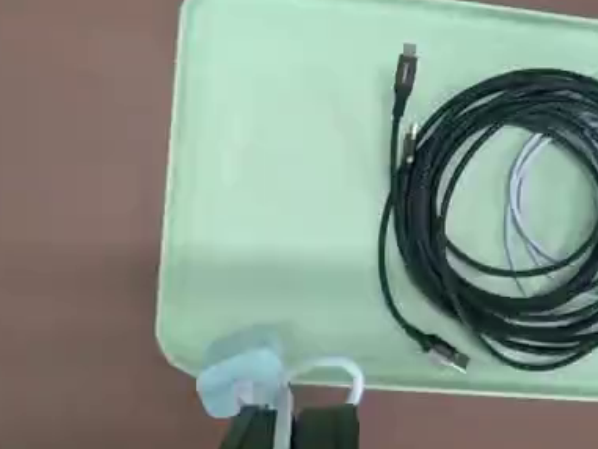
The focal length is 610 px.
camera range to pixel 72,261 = 409 mm
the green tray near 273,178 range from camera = 411 mm
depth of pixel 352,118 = 411 mm
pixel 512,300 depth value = 410 mm
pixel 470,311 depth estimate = 408 mm
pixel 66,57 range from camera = 402 mm
